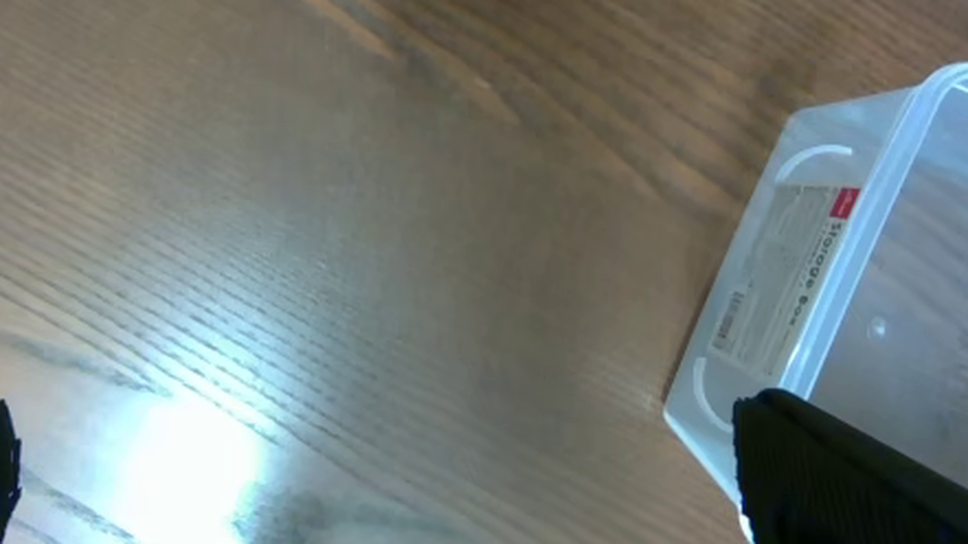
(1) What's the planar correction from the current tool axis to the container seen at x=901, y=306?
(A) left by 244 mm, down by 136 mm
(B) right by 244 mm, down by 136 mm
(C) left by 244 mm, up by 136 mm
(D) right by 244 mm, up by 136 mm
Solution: B
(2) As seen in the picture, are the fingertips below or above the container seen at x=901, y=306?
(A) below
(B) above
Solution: A
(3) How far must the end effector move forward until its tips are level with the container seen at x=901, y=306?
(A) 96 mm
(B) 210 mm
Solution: B
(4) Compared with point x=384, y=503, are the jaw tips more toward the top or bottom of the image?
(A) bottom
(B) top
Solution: B
